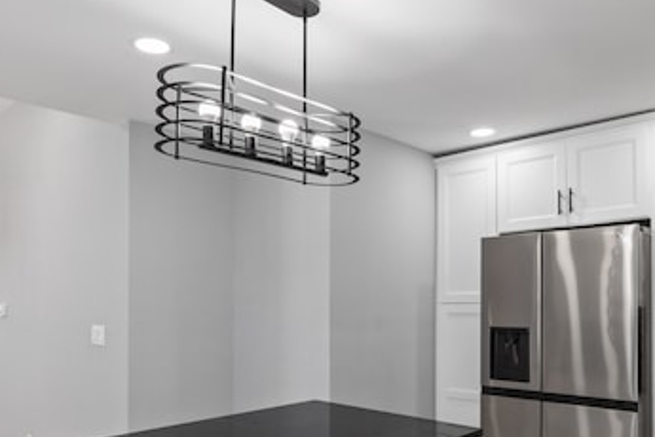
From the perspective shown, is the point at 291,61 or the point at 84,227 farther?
the point at 84,227

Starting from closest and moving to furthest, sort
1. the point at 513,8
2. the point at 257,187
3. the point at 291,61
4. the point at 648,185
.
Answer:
the point at 513,8 < the point at 291,61 < the point at 648,185 < the point at 257,187

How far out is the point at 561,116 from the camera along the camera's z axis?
358 centimetres

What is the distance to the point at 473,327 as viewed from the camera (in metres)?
4.07

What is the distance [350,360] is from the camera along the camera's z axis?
362 centimetres

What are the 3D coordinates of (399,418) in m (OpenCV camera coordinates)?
(0.30, 0.83, 2.41)

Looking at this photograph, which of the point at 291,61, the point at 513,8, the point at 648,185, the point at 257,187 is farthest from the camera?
the point at 257,187

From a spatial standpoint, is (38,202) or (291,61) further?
(38,202)

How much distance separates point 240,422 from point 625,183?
2576 millimetres

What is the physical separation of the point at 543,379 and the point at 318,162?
6.92 ft

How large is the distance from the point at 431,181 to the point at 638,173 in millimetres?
1391

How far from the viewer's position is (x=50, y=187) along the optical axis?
440cm

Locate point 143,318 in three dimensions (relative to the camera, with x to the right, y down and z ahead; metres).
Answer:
(-1.10, 0.60, 3.57)

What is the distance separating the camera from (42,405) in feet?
13.8

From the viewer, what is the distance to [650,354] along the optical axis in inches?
127

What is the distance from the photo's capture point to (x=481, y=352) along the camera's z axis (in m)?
3.78

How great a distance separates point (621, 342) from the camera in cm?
316

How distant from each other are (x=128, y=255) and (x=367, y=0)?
2.12 m

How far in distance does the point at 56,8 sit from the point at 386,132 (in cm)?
212

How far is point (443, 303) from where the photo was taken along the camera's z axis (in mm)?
4243

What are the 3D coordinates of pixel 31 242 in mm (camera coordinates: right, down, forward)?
(-2233, 193, 4584)

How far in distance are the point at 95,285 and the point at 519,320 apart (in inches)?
104

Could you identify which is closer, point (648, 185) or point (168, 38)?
point (168, 38)
